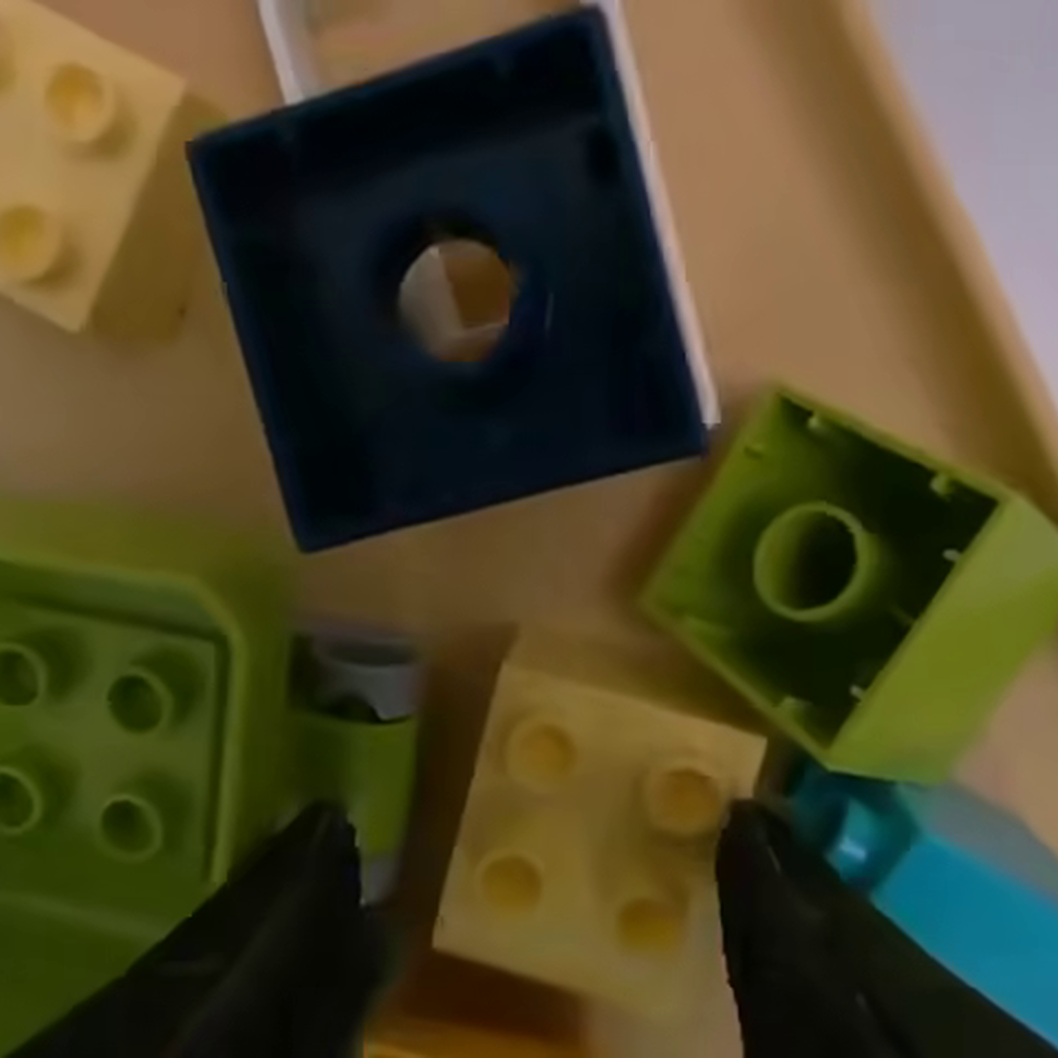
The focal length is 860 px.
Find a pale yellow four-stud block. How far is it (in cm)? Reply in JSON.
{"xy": [598, 827], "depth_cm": 10.3}
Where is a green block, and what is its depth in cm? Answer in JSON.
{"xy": [862, 574], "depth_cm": 8.9}
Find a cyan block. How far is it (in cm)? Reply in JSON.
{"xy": [995, 904], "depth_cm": 8.6}
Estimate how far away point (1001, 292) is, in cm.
10.4
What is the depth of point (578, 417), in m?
0.067
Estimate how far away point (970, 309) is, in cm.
10.5
